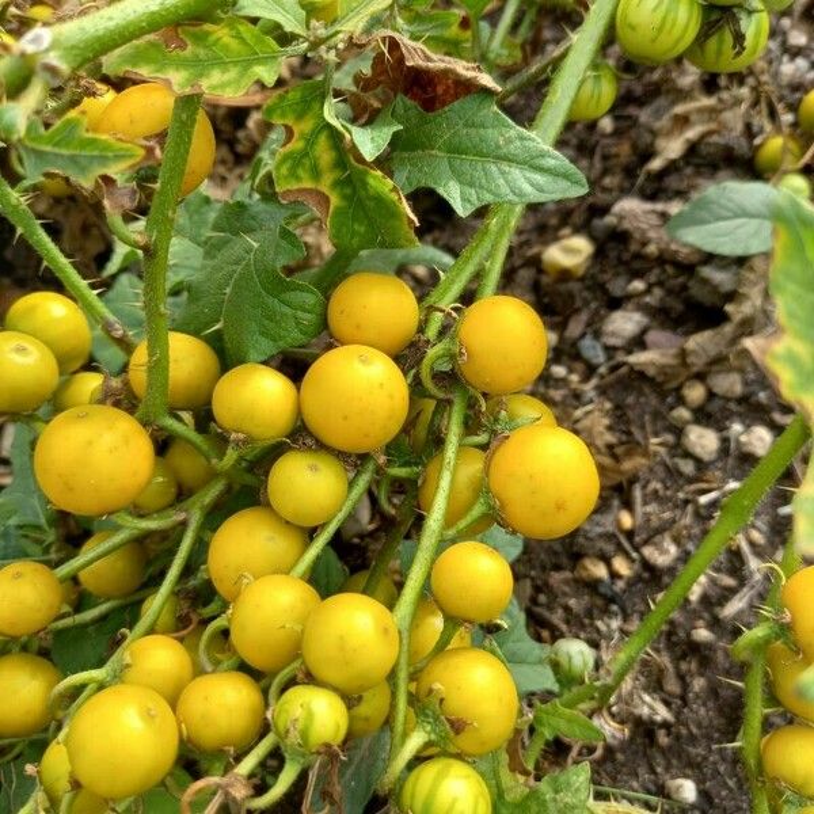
**Question:** Tell me the distance between the camera and the dried brown leaf located at [414, 76]. Use cm.
**Answer:** 39.6 cm

**Question:** How far away from the viewer does the green stem located at [423, 562] sit, in cm?
**Answer:** 36.1 cm

**Question:** Distance from the yellowing leaf located at [204, 59] to the green leaf located at [478, 156], in cm?
**Answer:** 7.2 cm

